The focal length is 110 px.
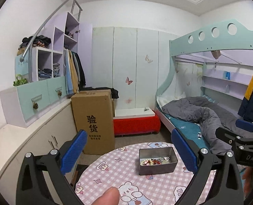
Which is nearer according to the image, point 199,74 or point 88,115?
point 88,115

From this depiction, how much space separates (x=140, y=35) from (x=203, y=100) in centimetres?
154.8

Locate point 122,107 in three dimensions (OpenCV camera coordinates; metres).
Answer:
(-0.064, 0.088, 1.882)

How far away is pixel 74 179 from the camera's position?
82.1 centimetres

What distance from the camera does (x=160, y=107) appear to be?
5.513 ft

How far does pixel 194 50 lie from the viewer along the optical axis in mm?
998

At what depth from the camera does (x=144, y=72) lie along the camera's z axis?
173.5 centimetres

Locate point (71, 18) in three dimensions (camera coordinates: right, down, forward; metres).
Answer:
(-0.807, -1.202, 0.998)

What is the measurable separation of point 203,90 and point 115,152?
7.680 ft

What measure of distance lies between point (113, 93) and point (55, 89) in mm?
841

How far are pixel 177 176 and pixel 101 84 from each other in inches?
65.56

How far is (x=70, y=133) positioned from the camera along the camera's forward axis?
1015mm

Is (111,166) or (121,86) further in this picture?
(121,86)

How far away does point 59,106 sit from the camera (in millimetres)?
915

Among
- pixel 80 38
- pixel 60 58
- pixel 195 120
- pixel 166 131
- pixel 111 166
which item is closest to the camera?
pixel 111 166

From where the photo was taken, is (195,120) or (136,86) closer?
(195,120)

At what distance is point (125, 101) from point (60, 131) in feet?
4.08

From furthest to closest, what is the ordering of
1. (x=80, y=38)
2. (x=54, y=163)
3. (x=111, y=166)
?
(x=80, y=38)
(x=111, y=166)
(x=54, y=163)

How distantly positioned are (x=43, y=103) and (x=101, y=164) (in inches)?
28.38

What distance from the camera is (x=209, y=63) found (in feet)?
5.31

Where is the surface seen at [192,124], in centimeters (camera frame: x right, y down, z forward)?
(85.5, 28.7, 115.4)

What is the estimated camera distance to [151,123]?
1.62 m

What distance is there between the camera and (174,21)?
4.849 ft
